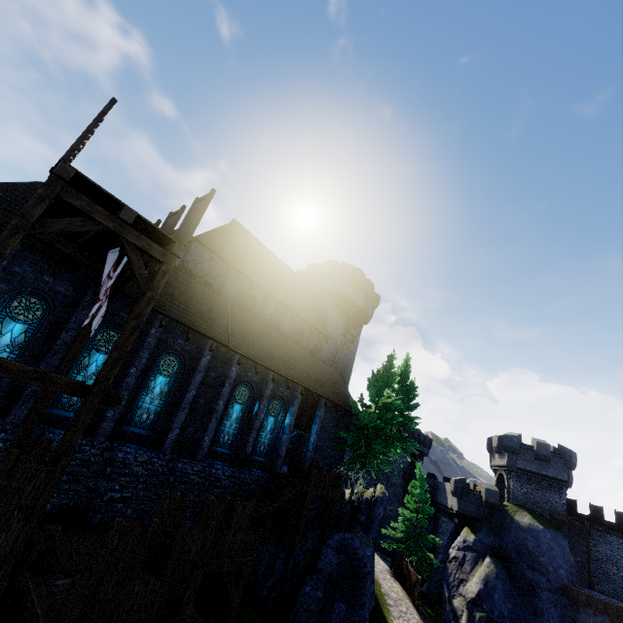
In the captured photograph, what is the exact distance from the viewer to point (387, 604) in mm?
24062

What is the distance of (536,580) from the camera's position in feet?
85.4

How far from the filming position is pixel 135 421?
1445 centimetres

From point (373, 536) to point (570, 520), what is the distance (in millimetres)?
21737

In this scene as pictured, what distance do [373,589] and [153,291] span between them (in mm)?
22328

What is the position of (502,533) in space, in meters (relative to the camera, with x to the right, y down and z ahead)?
(18.14, 21.10, 29.55)

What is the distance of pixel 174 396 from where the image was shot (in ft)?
51.5

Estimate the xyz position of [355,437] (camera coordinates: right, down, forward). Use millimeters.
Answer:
(3246, 9238, 22828)

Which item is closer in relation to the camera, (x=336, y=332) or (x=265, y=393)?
(x=265, y=393)

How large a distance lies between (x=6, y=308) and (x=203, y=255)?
35.5ft

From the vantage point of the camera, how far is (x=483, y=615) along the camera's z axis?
24.8 m

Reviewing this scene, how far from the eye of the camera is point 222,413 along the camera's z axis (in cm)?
1781

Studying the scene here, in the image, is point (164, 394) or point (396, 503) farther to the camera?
point (396, 503)

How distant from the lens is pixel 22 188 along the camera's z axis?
12531 millimetres

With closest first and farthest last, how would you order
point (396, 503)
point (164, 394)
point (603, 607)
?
point (164, 394) → point (603, 607) → point (396, 503)

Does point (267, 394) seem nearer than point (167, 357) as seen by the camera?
No

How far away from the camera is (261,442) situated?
19938 millimetres

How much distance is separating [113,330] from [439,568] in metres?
38.7

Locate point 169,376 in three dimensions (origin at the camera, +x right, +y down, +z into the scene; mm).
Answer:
(-7158, 3271, 15742)

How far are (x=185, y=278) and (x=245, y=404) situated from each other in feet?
27.4

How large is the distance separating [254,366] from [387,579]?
951 inches

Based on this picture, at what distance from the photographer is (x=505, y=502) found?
3262cm

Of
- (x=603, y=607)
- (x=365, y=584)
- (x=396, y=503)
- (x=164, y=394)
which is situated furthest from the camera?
(x=396, y=503)
